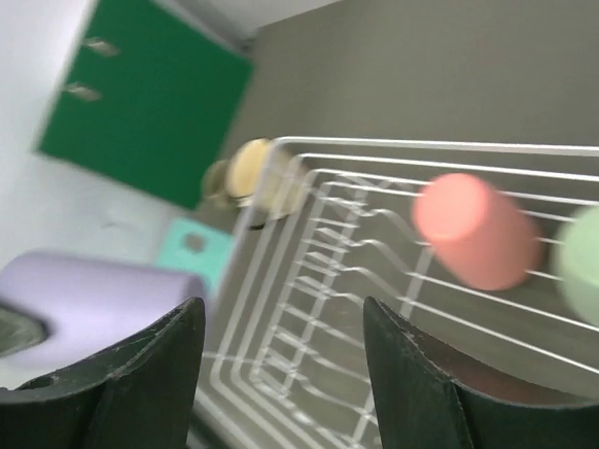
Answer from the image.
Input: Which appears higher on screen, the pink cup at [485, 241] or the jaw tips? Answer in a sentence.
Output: The pink cup at [485, 241] is higher in the image.
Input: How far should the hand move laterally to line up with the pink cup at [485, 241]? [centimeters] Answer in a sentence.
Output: The lateral move that lines the hand up with the pink cup at [485, 241] is 14.0cm right.
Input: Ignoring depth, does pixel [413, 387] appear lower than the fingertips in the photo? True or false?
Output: True.
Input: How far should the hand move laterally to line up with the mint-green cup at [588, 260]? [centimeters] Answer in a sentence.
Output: The lateral move that lines the hand up with the mint-green cup at [588, 260] is 17.0cm right.
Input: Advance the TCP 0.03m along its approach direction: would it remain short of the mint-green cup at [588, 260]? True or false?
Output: True.
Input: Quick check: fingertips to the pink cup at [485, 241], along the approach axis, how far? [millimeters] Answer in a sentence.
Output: Projected onto the approach axis, the distance from the fingertips to the pink cup at [485, 241] comes to 107mm.
